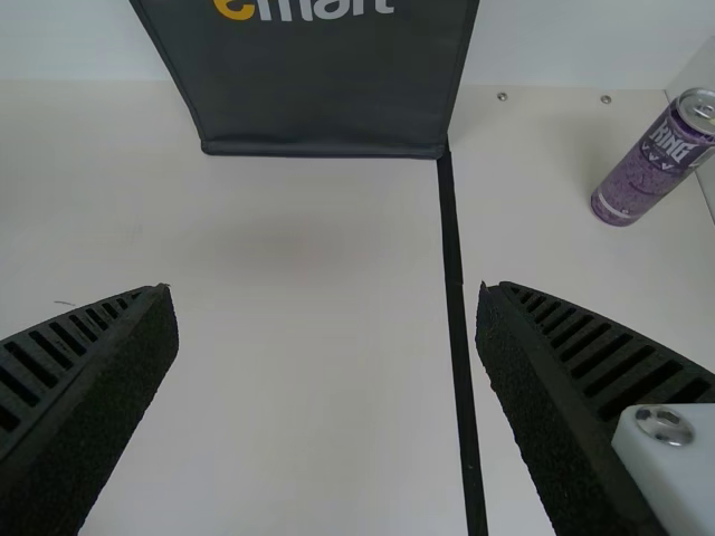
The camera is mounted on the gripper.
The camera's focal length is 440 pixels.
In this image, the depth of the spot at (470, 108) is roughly 57.8 centimeters.
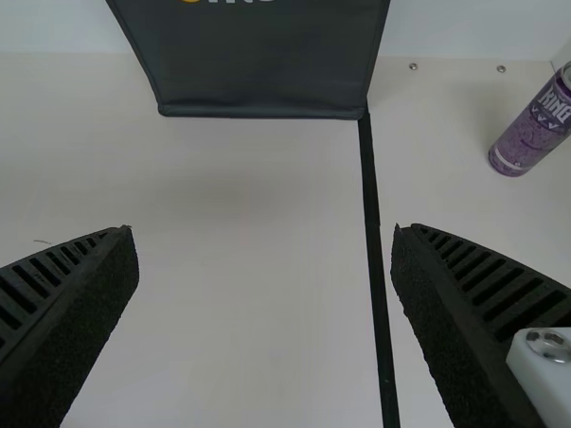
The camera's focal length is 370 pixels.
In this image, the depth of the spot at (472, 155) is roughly 51.3 centimeters.
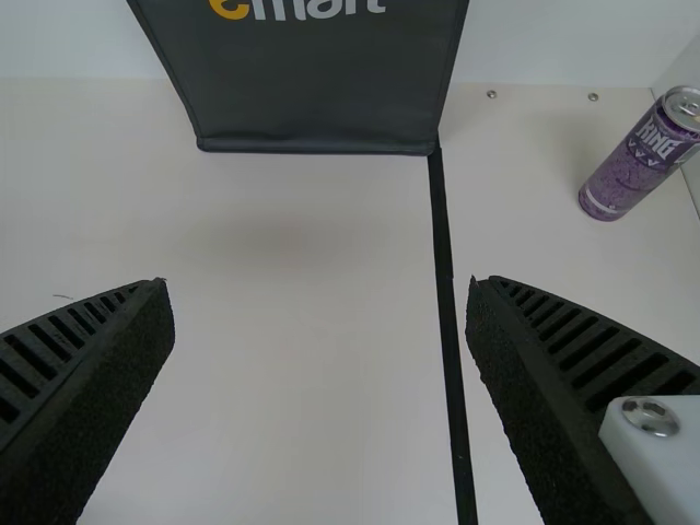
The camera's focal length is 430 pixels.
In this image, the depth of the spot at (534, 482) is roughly 7.6 centimeters.
